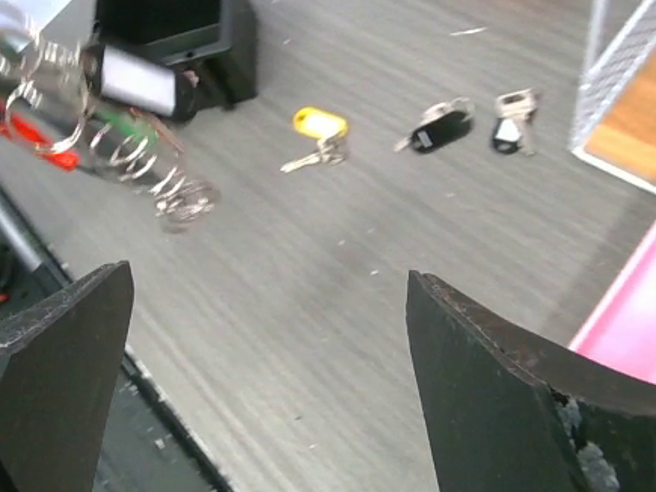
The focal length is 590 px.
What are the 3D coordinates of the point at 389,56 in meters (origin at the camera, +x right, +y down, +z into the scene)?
(0.051, -0.158, 0.491)

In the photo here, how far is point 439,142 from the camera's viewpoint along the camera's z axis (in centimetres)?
44.6

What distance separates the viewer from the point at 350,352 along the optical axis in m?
0.410

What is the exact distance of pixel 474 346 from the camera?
0.343 ft

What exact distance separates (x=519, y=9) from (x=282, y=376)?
33.9 cm

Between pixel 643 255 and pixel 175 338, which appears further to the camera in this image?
pixel 175 338

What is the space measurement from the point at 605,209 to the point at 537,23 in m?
0.163

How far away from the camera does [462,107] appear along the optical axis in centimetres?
45.4

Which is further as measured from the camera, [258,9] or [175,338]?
[258,9]

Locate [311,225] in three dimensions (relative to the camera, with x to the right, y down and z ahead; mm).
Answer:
(-13, -16, 454)

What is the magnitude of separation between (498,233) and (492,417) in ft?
1.079

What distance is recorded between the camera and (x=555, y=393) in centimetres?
7.9

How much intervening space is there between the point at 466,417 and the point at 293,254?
344 millimetres

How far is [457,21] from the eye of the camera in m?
0.485

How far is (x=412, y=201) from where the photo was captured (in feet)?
1.436

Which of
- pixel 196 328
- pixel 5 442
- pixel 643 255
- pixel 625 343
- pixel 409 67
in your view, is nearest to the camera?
pixel 5 442

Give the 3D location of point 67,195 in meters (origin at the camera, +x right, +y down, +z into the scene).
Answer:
(-0.247, -0.047, 0.537)

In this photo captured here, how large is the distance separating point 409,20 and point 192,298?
0.294 meters

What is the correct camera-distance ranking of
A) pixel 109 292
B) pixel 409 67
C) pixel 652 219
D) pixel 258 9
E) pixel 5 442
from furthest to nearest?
1. pixel 258 9
2. pixel 409 67
3. pixel 652 219
4. pixel 109 292
5. pixel 5 442

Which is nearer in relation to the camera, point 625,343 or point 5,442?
point 5,442

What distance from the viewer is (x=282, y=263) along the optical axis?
1.471ft

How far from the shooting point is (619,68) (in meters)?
0.405

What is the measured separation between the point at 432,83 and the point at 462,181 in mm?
91
